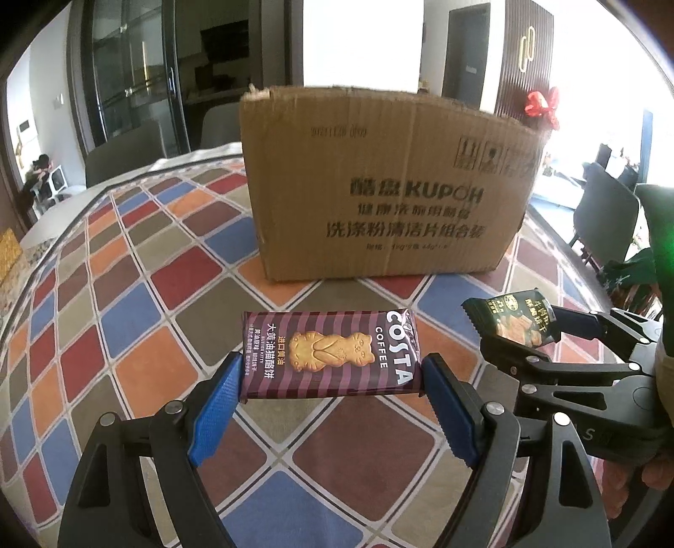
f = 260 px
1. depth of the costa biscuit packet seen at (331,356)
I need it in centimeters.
11.1
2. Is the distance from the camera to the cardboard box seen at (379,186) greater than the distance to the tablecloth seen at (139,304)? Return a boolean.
false
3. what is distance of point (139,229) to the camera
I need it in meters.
0.294
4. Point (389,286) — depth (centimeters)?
22.3
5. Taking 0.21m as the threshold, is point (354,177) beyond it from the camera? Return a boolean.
false
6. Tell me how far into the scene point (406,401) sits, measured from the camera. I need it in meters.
0.154
